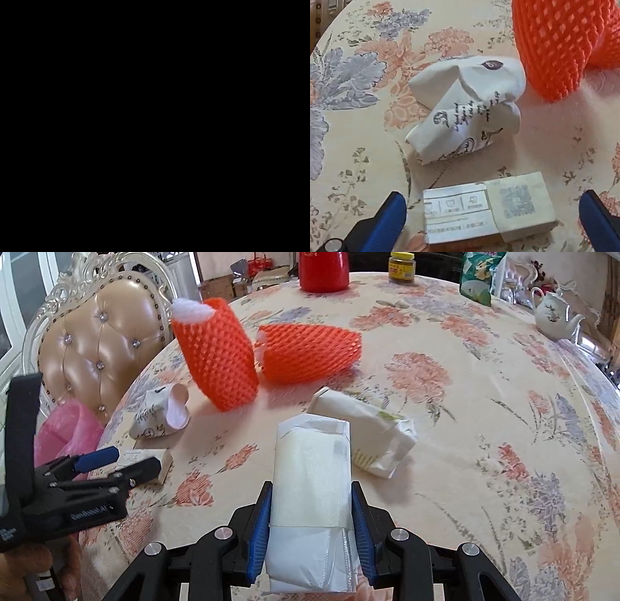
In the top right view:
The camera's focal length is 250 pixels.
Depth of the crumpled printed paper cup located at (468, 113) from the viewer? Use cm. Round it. Depth: 13cm.
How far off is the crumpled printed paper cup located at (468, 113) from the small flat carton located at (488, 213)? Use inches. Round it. The distance is about 2in.
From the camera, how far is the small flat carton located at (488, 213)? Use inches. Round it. Estimated at 5in.
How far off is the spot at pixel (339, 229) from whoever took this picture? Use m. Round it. Close to 0.12m.
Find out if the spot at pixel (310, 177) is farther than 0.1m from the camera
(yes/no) yes
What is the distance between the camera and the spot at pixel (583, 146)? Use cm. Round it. Close to 17cm.
